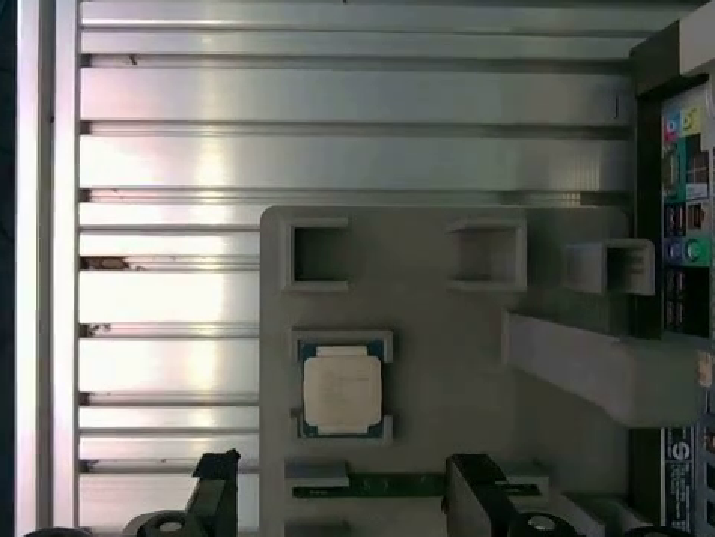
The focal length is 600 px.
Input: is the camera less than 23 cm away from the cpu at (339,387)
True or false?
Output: false
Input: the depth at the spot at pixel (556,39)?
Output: 36.1 cm from the camera.
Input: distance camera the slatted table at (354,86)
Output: About 34.9 cm from the camera.
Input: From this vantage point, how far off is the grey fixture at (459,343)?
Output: The grey fixture at (459,343) sits about 35.4 cm away.
